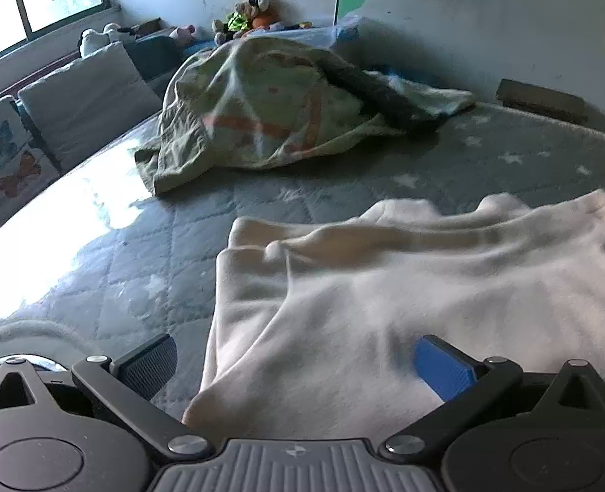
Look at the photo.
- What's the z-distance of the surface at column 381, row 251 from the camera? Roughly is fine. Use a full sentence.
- The surface at column 381, row 251 is at a depth of 215 mm.
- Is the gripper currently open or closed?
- The gripper is open.
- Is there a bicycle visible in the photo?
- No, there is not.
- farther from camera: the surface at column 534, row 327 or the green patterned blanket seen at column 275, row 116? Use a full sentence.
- Of the surface at column 534, row 327 and the green patterned blanket seen at column 275, row 116, the more distant from the viewpoint is the green patterned blanket seen at column 275, row 116.
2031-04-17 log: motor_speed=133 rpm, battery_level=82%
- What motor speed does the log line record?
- 133 rpm
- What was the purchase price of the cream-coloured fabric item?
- The photo cannot show its price.
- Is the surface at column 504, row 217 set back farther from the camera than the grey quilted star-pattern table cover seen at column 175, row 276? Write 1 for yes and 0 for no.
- 0
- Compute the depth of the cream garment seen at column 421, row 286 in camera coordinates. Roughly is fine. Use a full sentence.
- The distance from the camera to the cream garment seen at column 421, row 286 is 189 mm.
